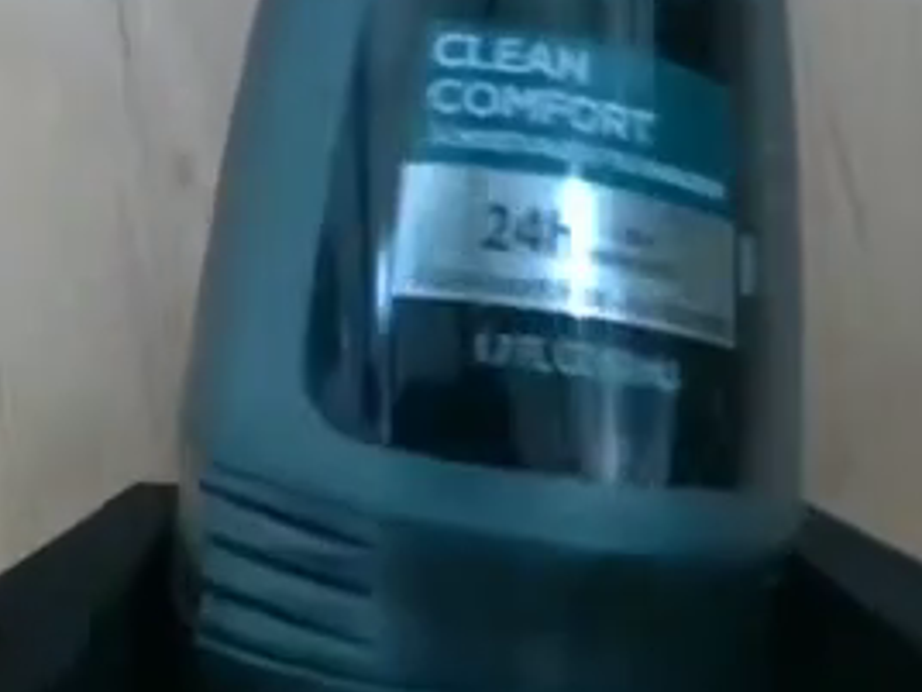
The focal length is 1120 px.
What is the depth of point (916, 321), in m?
0.121
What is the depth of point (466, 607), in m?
0.075
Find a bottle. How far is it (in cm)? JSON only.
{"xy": [486, 514], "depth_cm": 7.5}
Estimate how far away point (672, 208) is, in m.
0.078
